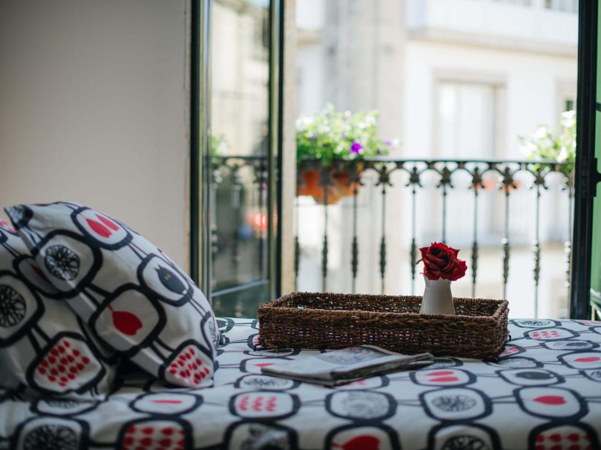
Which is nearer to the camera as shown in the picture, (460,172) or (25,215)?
(25,215)

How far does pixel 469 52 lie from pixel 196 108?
6305 mm

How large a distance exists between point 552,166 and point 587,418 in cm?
263

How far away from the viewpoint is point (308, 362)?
134 centimetres

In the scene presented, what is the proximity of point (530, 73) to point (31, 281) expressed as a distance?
28.0ft

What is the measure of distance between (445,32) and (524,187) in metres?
2.38

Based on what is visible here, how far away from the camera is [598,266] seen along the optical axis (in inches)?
96.2

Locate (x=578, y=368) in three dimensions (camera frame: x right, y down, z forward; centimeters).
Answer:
(58, 30, 133)

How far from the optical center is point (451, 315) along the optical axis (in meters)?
1.46

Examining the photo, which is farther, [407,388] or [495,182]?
[495,182]

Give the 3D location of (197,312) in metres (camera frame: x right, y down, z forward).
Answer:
(-0.22, 0.19, 1.37)

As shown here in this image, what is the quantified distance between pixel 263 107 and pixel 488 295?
6.09 metres

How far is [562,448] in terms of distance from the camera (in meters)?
1.05

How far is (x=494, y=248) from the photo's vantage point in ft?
28.6

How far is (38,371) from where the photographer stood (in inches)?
45.8

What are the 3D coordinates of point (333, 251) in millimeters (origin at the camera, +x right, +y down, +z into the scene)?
(383, 301, 7343)

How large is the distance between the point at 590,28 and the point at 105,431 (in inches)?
83.7

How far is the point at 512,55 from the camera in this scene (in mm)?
8600

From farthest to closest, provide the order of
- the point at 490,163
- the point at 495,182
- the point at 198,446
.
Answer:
the point at 495,182 → the point at 490,163 → the point at 198,446

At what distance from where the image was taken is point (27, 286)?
1.24m

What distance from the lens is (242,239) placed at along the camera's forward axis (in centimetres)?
331

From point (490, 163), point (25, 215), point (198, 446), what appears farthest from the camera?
point (490, 163)

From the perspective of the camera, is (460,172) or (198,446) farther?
(460,172)
